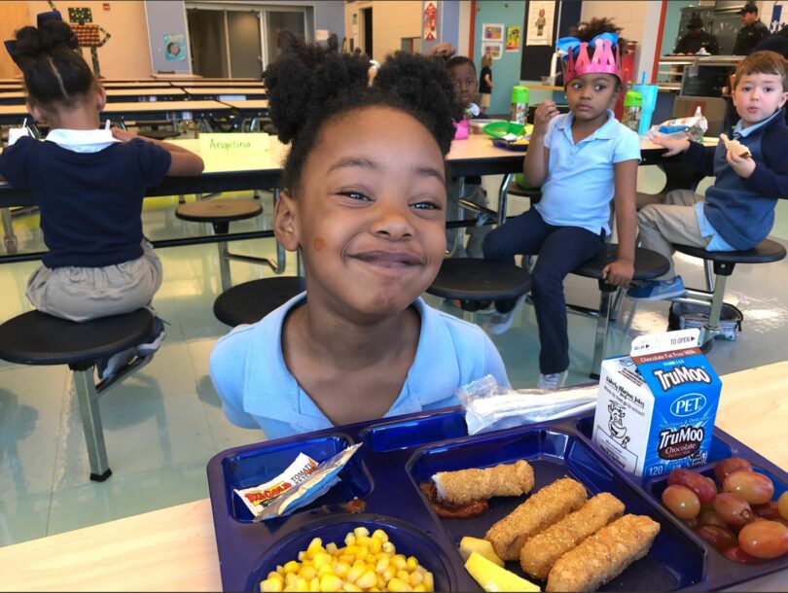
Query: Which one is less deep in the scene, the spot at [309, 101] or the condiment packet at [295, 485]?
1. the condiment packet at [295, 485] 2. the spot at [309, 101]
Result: 1
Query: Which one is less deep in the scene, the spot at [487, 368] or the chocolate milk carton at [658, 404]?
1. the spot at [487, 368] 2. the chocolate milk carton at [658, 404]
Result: 2
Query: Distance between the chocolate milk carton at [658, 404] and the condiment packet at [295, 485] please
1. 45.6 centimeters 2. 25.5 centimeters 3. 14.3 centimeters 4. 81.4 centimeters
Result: 2
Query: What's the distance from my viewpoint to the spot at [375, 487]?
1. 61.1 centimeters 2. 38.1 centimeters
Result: 1
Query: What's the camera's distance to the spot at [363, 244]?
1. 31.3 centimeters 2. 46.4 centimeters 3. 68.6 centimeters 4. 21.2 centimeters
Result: 3
